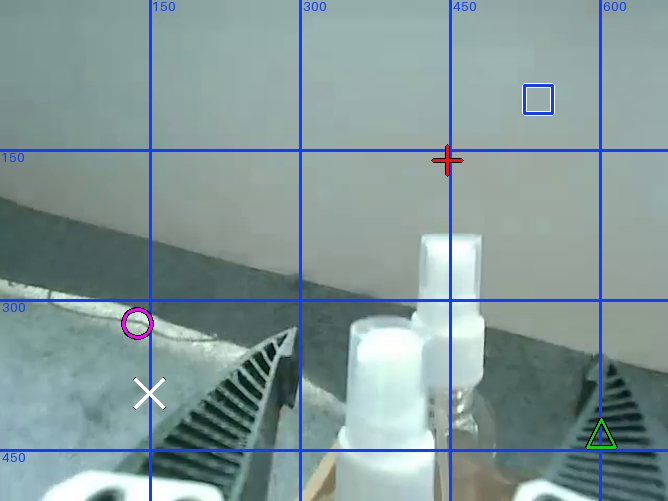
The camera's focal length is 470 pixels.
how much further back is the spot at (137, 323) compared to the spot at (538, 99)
My estimate is 6.8 cm.

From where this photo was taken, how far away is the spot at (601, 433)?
It's 8.6 cm away.

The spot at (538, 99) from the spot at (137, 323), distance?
About 30.2 cm.

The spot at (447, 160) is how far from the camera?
That's 30.8 cm.

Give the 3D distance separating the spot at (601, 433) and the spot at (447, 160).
About 24.1 cm.

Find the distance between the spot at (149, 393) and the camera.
The depth is 28.1 cm.

